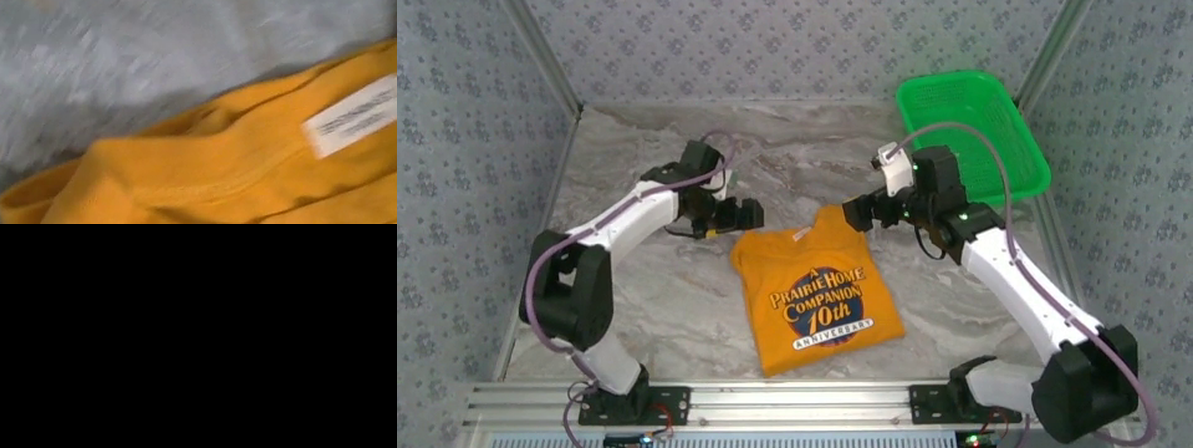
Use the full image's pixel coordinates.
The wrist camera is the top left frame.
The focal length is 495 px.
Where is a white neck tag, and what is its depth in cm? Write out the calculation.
Position in the image: (364, 113)
Edges: (355, 93), (375, 130)
Size in pixels = sqrt((375 - 355)^2 + (130 - 93)^2) = 42 px
Actual size ≈ 1.7 cm
Distance = focal length * actual size / size in pixels = 495 * 1.7 / 42 = 20.0 cm
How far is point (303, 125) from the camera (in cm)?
18.9
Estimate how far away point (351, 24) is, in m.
0.20
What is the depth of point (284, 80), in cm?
18.3
